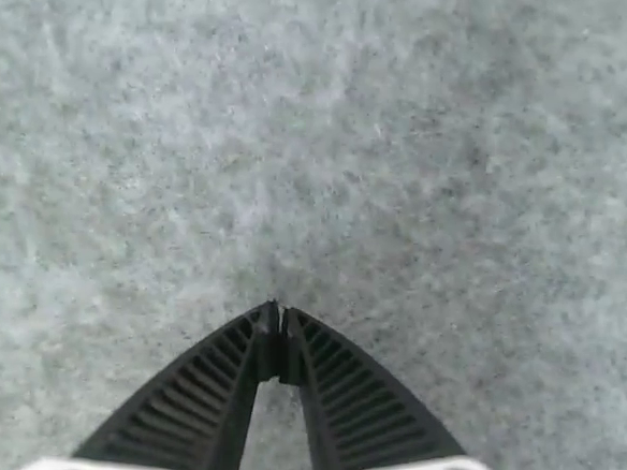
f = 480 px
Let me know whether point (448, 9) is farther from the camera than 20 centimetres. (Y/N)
N
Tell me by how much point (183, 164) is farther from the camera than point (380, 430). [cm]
4.6 centimetres behind.
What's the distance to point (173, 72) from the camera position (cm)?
Point (173, 72) sits about 13.5 centimetres away.
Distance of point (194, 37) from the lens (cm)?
I'd estimate 13.6 centimetres.
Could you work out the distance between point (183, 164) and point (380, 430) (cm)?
It's about 8.6 centimetres.
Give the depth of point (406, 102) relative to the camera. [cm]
Point (406, 102) sits about 13.2 centimetres away.
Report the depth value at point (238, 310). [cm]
13.0 centimetres or so.
